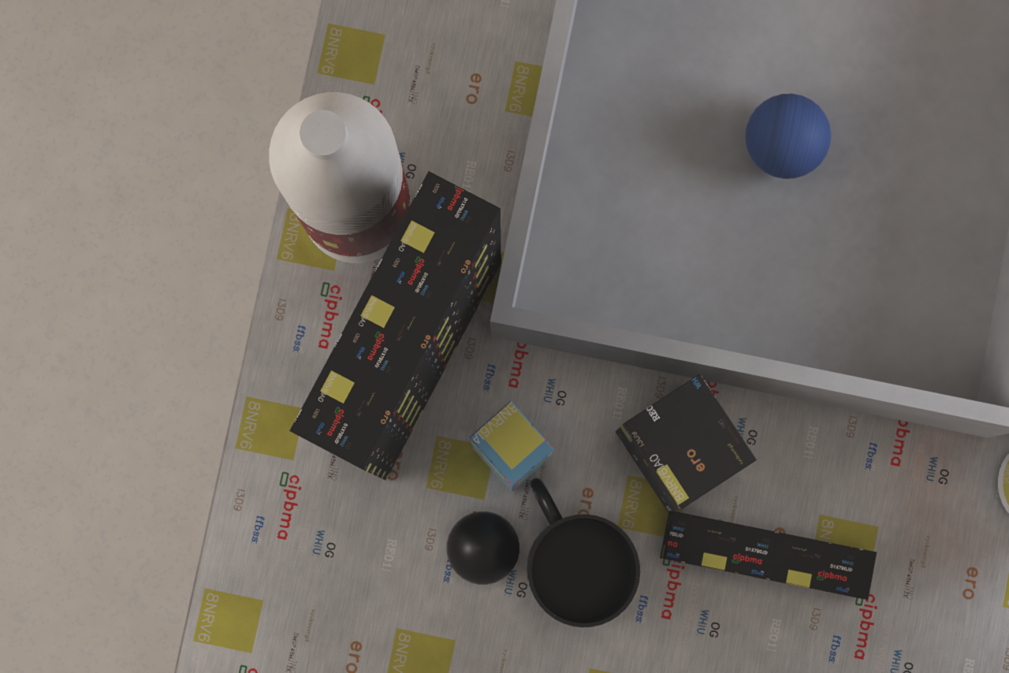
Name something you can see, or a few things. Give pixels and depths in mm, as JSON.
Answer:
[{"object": "bottle", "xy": [340, 175], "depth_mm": 1371}, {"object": "ball", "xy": [482, 548], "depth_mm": 1561}]

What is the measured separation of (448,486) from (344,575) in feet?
0.35

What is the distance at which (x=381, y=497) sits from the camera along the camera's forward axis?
63.83 inches

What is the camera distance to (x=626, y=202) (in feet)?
5.38

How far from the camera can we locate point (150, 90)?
2.36 m

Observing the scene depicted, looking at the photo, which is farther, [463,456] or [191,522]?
[191,522]

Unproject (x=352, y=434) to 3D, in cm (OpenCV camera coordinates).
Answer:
(-10.0, 6.4, 135.0)

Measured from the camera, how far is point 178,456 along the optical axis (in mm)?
2323

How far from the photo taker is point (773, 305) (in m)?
1.63

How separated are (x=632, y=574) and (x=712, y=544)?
6.5cm

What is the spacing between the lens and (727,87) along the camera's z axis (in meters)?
1.65

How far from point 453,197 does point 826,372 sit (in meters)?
0.33

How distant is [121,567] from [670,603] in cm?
89.7

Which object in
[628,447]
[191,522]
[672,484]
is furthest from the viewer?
[191,522]

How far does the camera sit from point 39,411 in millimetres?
2328

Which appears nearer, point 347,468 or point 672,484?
point 672,484

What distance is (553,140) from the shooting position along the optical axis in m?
1.65

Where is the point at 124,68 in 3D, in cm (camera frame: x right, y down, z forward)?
(-43.7, -30.8, 236.7)
